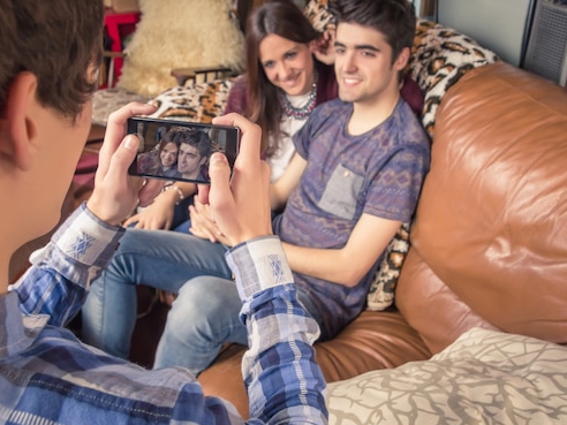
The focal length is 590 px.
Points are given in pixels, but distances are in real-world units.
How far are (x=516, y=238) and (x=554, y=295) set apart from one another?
0.15 metres

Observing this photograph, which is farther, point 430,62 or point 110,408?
point 430,62

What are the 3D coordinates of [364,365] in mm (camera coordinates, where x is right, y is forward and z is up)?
(201, 1468, -379)

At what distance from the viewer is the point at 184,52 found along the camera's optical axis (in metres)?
3.15

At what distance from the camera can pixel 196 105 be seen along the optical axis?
2.31 m

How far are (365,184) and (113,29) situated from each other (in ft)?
8.53

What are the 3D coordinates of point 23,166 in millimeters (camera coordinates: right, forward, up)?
(-212, 495, 38)

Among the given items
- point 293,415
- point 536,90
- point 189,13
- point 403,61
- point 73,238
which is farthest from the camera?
point 189,13

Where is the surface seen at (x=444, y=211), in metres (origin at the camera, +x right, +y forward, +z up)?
(0.40, 1.46, 0.00)

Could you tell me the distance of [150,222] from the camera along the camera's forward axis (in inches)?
76.9

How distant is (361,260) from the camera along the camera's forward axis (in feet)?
5.00

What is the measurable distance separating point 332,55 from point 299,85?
6.6 inches

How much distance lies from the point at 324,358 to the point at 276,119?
0.89m

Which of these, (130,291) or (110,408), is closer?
(110,408)

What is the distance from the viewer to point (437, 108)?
1625mm

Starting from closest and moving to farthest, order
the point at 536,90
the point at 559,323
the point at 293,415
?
1. the point at 293,415
2. the point at 559,323
3. the point at 536,90

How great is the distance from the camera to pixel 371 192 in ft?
5.07

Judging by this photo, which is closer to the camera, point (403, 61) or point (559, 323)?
point (559, 323)

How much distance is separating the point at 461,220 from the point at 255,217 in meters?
0.79

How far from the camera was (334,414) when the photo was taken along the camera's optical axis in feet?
3.16

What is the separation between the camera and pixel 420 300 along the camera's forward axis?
1.56 metres

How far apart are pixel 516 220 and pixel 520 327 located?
23 centimetres

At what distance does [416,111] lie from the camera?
1.69 metres
